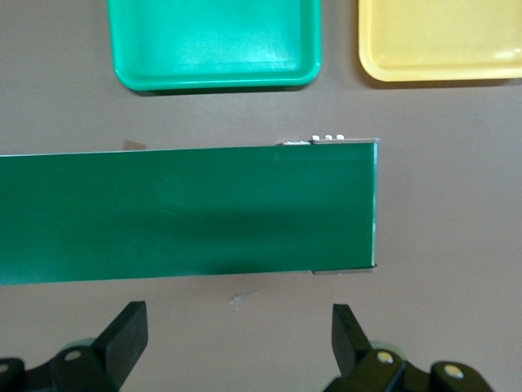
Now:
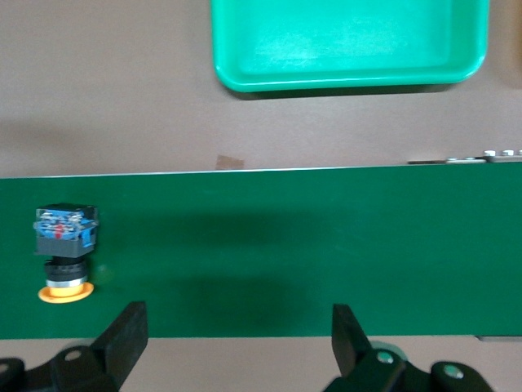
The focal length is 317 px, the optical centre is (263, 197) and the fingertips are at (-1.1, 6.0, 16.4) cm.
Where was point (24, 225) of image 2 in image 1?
out of view
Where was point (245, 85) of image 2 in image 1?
[139, 85]
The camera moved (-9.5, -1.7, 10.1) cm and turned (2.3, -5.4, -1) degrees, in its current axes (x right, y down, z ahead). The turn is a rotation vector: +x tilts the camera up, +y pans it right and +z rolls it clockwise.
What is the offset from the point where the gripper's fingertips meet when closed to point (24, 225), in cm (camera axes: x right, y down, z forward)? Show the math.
In image 1: out of view, so can't triangulate
Estimated depth ~ 27.8 cm
Right of the camera ~ -21.3 cm
Down from the camera ~ 2.5 cm
Offset = (right, down, depth) - fingertips = (-21.3, 2.5, 27.8) - (-1.1, 6.0, 16.4) = (-20.2, -3.5, 11.4) cm
If I closed now, would that point be between the fingertips? no
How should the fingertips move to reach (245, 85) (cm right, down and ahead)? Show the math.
In image 1: (139, 85)
Lens distortion: small
With the camera's turn undone = (139, 85) rotated by (-2.3, 5.4, 1) degrees = (175, 101)
Parallax in x = 175 - 245 = -70 px
Pixels from centre = 175 - 263 = -88 px
Depth = (focal length * move right - pixels from centre * move ahead) / parallax = (317 * (-9.5) - (-88) * 10.1) / (-70) = (-3011.5 - (-888.8)) / (-70) = -2122.7 / (-70) = 30.3 cm
Right of the camera = (x - centre x) * depth / focal length = (245 - 263) * 30.3 / 317 = -1.7 cm
Down from the camera = (y - centre y) * depth / focal length = (85 - 197) * 30.3 / 317 = -10.7 cm
Offset = (right, down, depth) - fingertips = (-1.7, -10.7, 30.3) - (-1.1, 6.0, 16.4) = (-0.6, -16.7, 13.9) cm
If I closed now, would that point be between the fingertips? no
